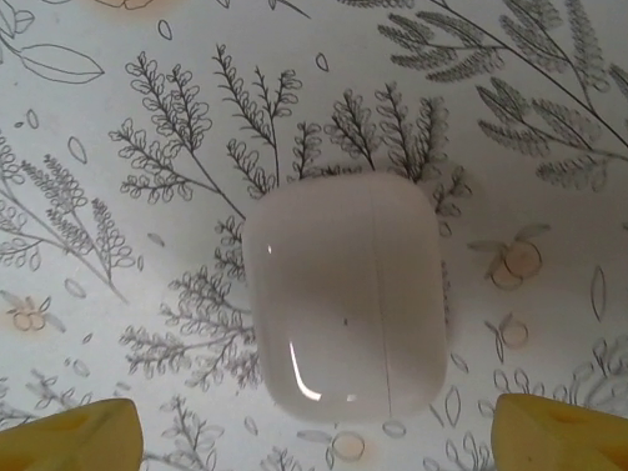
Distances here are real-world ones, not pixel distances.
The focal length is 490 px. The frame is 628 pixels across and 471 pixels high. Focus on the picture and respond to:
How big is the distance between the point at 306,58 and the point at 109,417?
8.5cm

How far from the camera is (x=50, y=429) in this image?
3.06 inches

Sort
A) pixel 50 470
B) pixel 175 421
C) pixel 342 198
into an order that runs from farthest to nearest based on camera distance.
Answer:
pixel 175 421
pixel 342 198
pixel 50 470

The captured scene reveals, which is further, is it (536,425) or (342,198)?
(342,198)

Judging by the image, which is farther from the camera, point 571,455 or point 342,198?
point 342,198

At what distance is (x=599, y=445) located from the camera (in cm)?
7.0

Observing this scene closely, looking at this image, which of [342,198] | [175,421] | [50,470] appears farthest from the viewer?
[175,421]

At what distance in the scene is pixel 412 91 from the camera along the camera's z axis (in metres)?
0.11

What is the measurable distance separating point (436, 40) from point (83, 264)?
10.5cm

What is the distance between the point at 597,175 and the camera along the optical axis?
0.383ft

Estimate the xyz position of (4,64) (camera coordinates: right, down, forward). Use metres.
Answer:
(-0.076, -0.042, 0.117)

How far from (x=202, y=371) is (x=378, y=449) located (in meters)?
0.05

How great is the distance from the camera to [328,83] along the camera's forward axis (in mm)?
115

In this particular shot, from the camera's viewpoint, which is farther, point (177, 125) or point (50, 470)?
point (177, 125)

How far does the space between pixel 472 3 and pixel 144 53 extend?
7.7cm

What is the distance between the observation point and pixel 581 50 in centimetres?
11.0

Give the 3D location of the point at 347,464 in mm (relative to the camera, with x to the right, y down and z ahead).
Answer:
(10, 65, 138)

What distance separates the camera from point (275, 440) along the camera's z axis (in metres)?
0.14

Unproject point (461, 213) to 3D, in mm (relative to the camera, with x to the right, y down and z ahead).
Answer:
(36, -6, 120)

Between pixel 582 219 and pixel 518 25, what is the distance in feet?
0.16

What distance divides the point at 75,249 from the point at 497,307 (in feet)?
0.36

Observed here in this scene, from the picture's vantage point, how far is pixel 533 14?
109mm

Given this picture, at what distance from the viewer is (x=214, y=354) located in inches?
5.21
